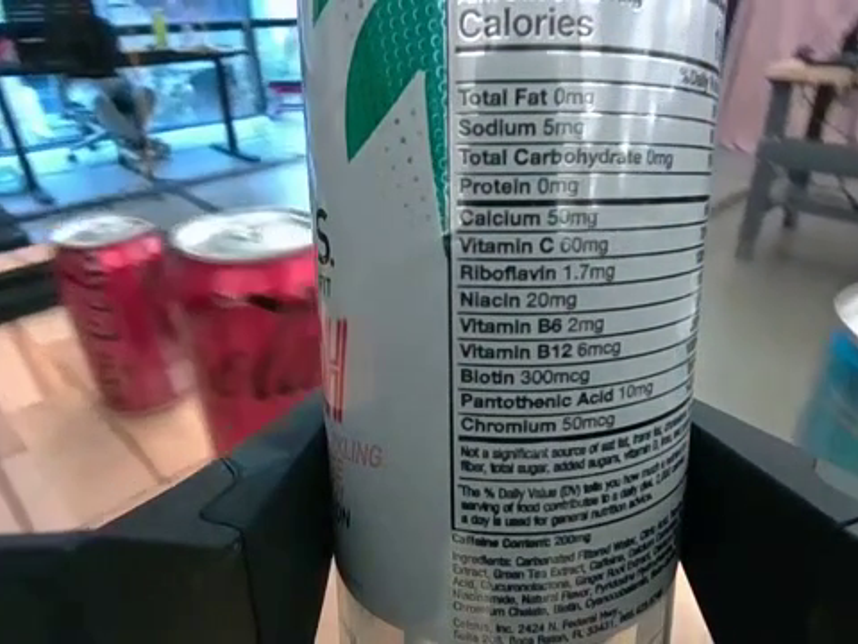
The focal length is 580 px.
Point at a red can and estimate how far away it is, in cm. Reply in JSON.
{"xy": [109, 244], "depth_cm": 32.5}
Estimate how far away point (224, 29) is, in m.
3.57
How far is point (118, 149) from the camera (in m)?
3.47
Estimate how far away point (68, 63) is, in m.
3.13
